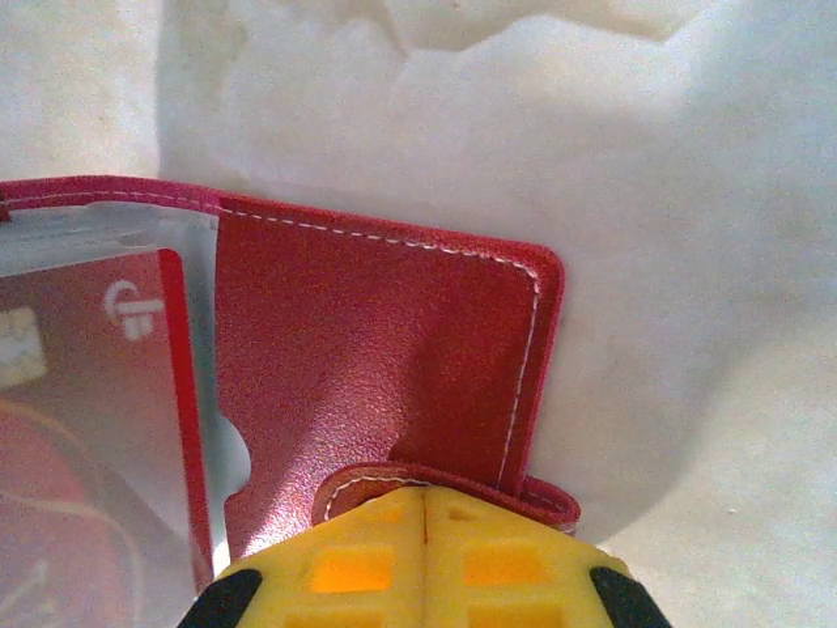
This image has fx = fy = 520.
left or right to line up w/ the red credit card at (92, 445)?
left
